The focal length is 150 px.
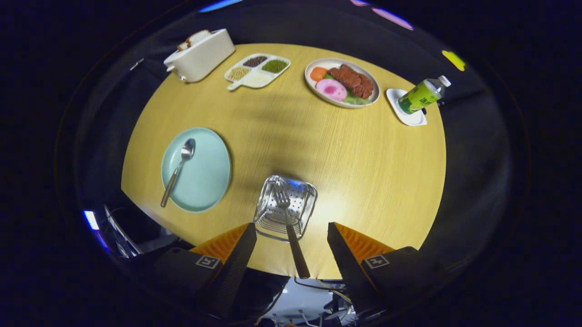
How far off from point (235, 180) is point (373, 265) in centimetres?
29.2

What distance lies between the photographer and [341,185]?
288 millimetres

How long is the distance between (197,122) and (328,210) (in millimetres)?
398

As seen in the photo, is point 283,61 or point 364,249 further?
point 283,61

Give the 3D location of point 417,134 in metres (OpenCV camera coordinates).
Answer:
(0.341, -0.111, 0.298)

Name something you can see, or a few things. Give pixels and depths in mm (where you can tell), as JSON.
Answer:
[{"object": "small white square dish", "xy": [410, 119], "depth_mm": 297}, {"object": "white divided tray", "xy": [257, 71], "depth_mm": 313}, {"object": "wire cutlery holder", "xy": [299, 203]}, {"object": "pale green plate", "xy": [196, 169], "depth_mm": 292}, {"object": "green-labelled bottle", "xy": [423, 94]}, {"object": "round wooden table", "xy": [354, 168], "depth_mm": 292}]

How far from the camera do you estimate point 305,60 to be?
1.105ft

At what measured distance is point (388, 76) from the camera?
1.069ft

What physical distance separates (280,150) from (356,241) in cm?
24.3

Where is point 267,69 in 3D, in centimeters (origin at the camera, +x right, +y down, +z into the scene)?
(-7.6, -31.3, 31.4)

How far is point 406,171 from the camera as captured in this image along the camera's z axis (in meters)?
0.288

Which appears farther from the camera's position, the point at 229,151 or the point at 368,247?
the point at 229,151

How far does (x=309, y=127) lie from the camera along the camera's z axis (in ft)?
1.002

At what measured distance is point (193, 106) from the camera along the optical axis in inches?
12.44

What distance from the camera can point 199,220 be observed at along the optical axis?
11.10 inches

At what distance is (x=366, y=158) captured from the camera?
294 millimetres

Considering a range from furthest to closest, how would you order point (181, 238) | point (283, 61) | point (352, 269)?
point (283, 61)
point (181, 238)
point (352, 269)

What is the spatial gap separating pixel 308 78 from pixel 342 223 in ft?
1.276
